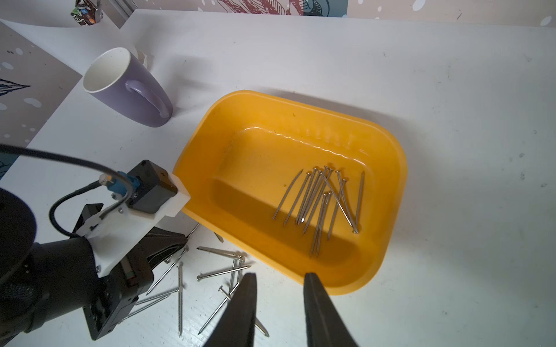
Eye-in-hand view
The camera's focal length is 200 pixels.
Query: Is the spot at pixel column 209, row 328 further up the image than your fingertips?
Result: No.
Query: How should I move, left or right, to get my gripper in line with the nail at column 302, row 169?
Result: Right.
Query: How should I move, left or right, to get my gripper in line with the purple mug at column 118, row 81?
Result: Left.
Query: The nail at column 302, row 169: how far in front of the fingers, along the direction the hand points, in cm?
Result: 18.0 centimeters.
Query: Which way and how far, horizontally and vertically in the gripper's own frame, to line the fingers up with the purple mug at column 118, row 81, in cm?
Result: Left 22.2 centimeters, up 7.2 centimeters.
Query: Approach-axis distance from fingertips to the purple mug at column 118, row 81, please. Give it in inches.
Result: 8.9 inches.
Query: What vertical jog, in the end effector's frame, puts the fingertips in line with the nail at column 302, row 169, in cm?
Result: Down 3.0 centimeters.
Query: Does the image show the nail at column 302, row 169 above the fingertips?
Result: Yes.
